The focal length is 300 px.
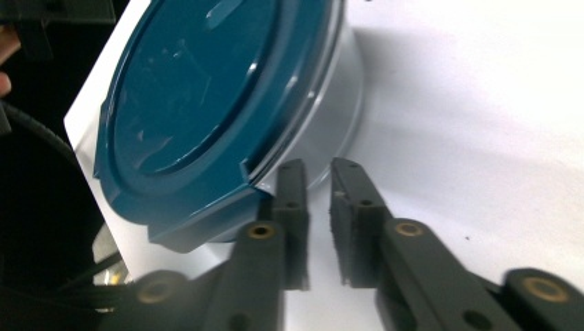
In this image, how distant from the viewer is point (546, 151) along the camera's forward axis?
9.9cm

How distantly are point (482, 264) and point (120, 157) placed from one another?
15.1 cm

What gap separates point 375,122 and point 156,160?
0.096 meters

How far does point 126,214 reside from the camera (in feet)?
0.378

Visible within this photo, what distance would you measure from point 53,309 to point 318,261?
30.2 centimetres

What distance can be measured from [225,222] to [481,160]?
94 mm

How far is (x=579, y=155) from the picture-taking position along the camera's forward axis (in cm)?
9.4

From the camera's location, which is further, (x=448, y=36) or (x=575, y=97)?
(x=448, y=36)

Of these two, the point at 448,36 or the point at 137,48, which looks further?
the point at 137,48

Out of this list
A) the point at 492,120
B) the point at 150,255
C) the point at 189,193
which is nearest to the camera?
the point at 189,193

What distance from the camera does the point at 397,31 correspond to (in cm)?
14.6

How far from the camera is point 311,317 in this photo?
0.441 ft

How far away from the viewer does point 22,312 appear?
26.8 cm

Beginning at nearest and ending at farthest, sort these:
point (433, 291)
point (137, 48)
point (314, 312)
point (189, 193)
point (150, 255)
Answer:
point (433, 291) → point (189, 193) → point (314, 312) → point (137, 48) → point (150, 255)

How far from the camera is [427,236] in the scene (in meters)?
0.065

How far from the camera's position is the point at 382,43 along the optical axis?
0.491ft

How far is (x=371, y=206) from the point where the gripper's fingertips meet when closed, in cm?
4.3

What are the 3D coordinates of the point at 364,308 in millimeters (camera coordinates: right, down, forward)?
(30, 58, 121)

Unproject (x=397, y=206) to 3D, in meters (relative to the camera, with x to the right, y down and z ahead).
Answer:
(0.044, 0.017, 0.124)

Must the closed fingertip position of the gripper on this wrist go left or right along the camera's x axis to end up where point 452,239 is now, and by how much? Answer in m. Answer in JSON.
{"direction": "right", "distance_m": 0.050}

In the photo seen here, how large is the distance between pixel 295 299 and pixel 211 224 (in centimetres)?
7.2

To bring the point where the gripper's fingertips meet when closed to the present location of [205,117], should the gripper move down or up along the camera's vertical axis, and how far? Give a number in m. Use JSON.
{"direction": "up", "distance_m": 0.021}

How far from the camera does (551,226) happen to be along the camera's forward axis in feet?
0.307

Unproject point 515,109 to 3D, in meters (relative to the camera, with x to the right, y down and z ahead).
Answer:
(0.081, -0.020, 0.108)

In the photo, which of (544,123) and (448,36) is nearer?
(544,123)

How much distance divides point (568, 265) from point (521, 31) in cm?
8.5

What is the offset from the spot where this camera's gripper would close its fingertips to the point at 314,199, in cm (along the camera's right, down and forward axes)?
(0.3, 1.0, 3.5)
